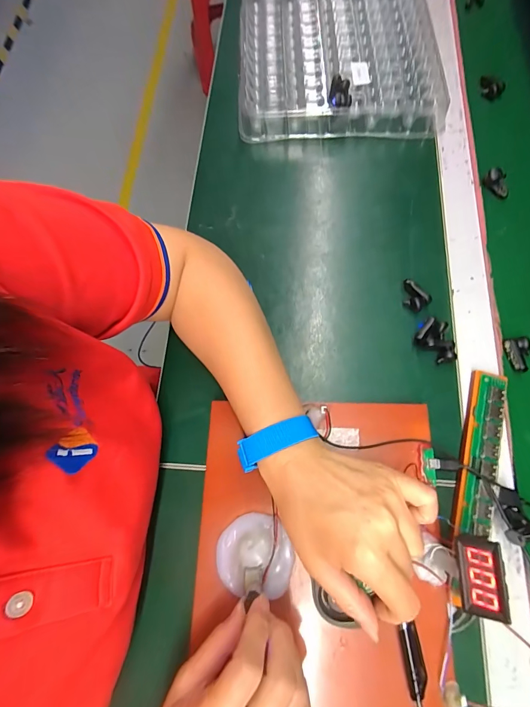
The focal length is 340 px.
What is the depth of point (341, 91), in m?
0.408
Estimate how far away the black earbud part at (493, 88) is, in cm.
45.2
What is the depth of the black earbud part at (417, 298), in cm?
35.7
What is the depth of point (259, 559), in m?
0.266
